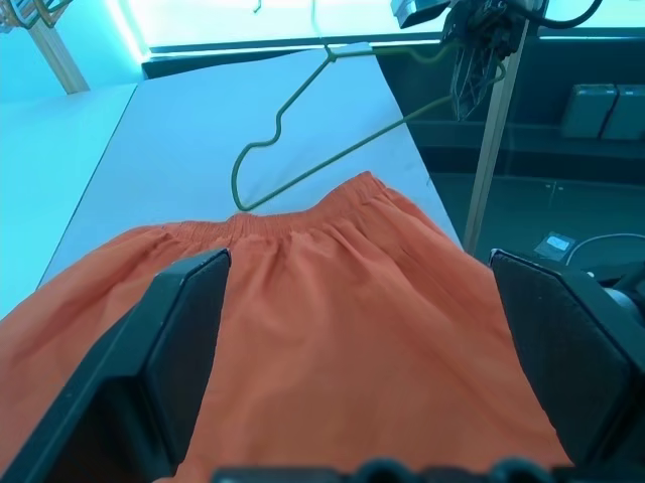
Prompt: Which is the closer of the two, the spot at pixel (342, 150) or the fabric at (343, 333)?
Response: fabric at (343, 333)

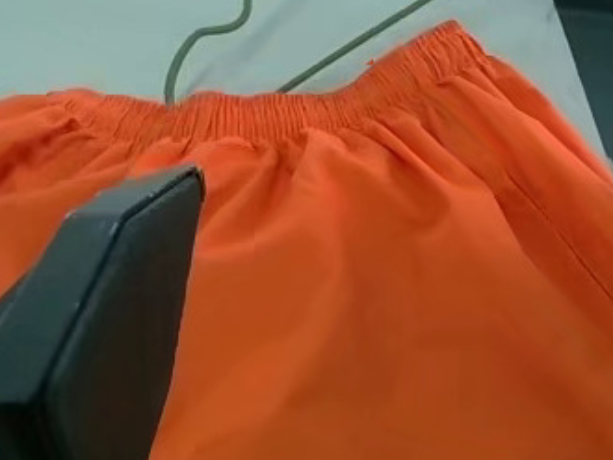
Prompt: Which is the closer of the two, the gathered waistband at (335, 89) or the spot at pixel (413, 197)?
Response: spot at pixel (413, 197)

